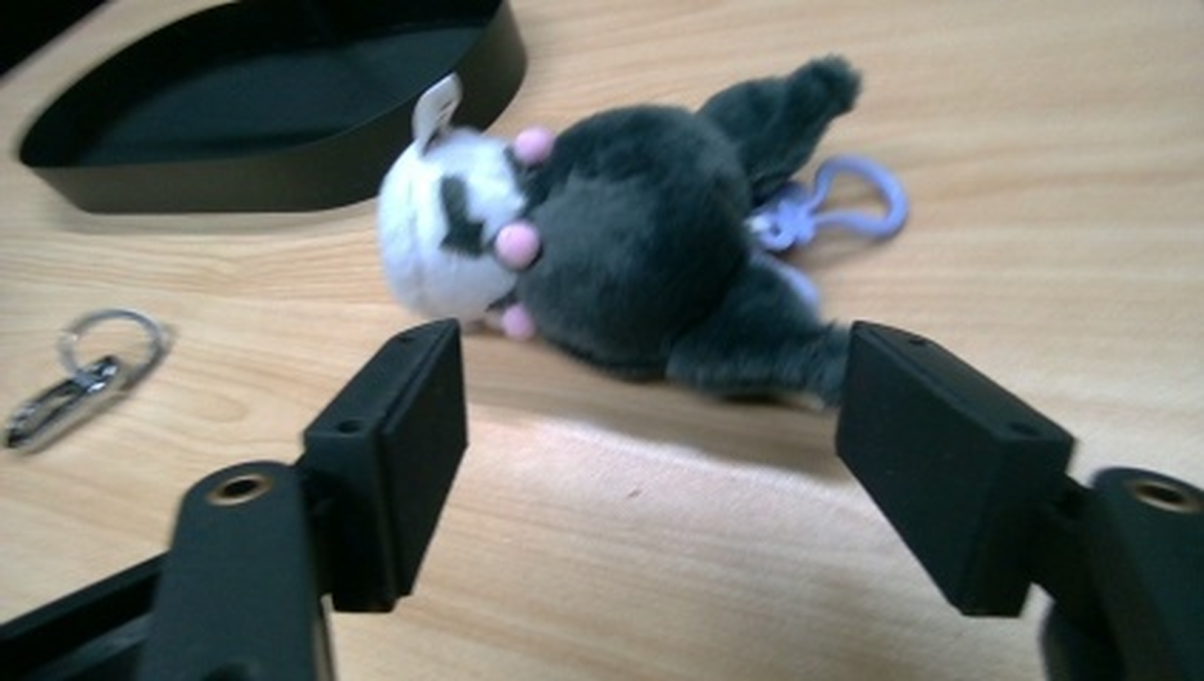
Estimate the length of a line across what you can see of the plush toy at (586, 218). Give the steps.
Actual span ≈ 10.5 cm
Edge pixels: (382, 209), (782, 227)
Span in the image = √((782 − 382)² + (227 − 209)²) = 400 px
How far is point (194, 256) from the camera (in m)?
0.27
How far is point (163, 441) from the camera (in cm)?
20.1
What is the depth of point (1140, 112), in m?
0.17
